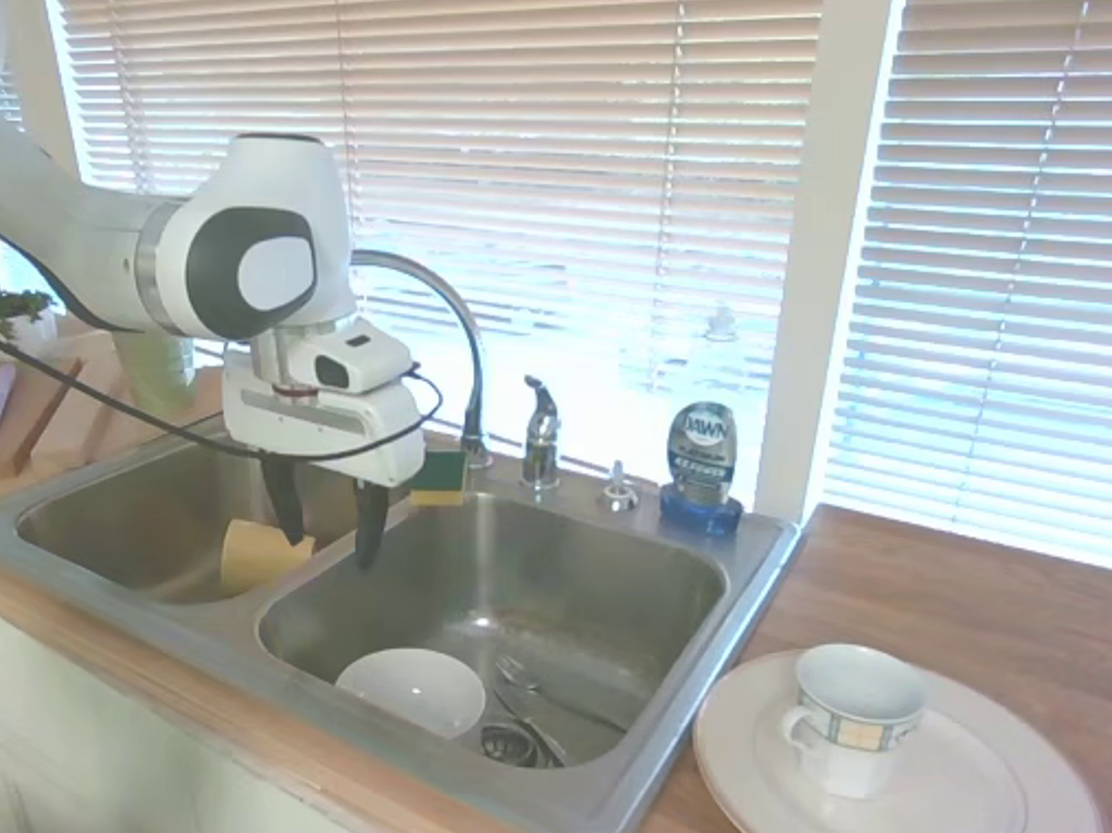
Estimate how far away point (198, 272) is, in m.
0.532
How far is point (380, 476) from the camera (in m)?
0.666
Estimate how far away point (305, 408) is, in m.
0.694
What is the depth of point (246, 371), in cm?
71.9
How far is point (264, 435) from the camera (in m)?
0.737
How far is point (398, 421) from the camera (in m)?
0.648
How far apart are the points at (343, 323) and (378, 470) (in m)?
0.115
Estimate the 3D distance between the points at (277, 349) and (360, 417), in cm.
8.0
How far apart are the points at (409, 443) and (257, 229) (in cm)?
19.7
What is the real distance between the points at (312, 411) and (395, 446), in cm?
8.6
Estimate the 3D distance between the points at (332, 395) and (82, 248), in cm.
19.7
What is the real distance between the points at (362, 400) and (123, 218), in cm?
20.2
